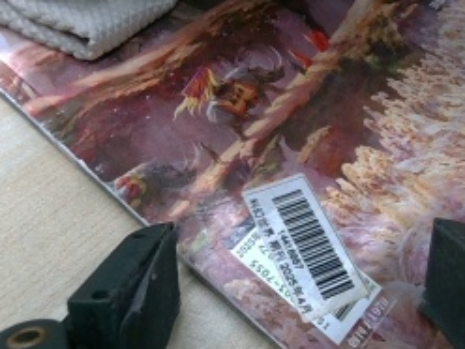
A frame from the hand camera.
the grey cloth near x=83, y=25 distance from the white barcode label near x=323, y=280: 0.112 m
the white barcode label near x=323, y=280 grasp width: 0.018 m
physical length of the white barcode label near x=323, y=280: 0.038 m
